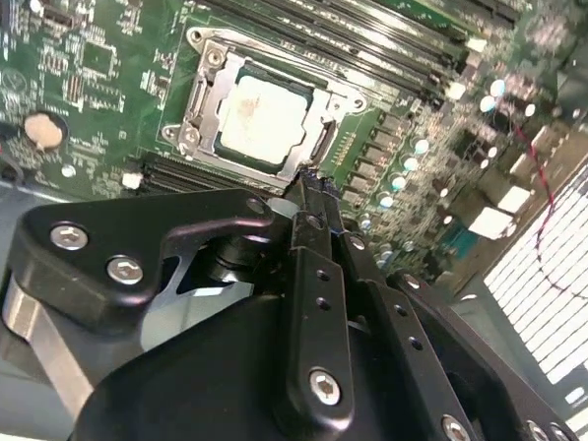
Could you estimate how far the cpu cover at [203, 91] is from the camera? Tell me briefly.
Seen from the camera, the cpu cover at [203, 91] lies at a depth of 20.6 centimeters.
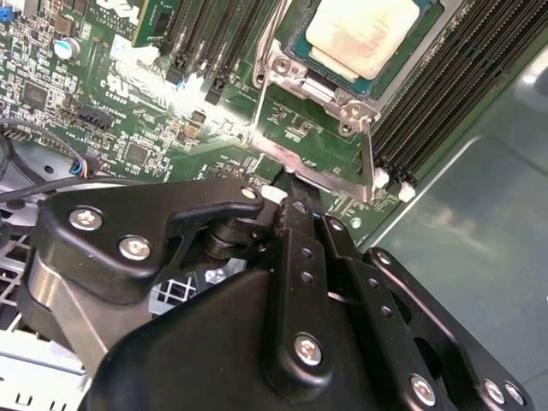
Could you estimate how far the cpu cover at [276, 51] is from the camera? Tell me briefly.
Seen from the camera, the cpu cover at [276, 51] lies at a depth of 16.7 centimeters.
